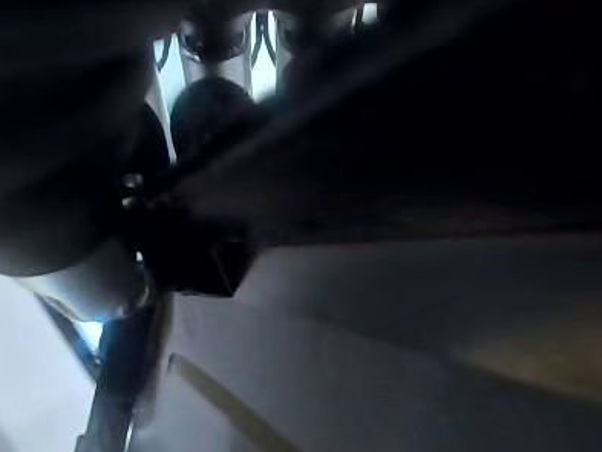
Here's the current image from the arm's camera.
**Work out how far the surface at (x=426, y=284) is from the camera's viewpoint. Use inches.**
2.9

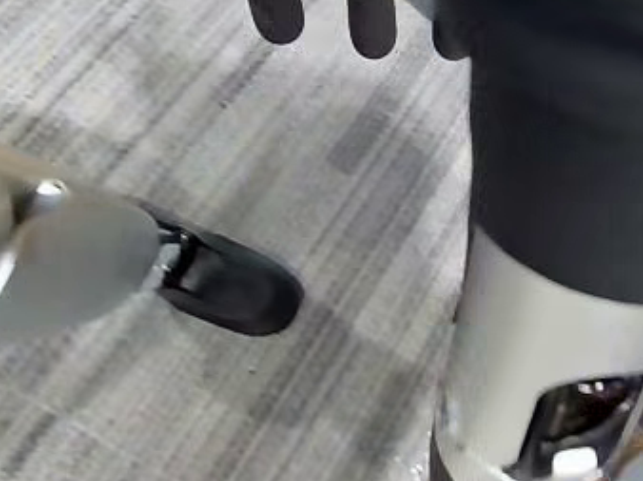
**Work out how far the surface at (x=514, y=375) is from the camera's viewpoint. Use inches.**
3.0

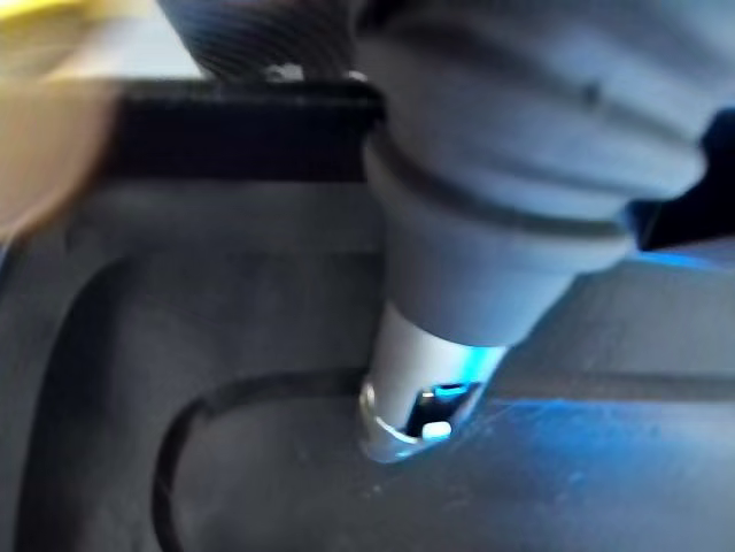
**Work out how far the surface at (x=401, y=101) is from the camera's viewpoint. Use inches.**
3.0

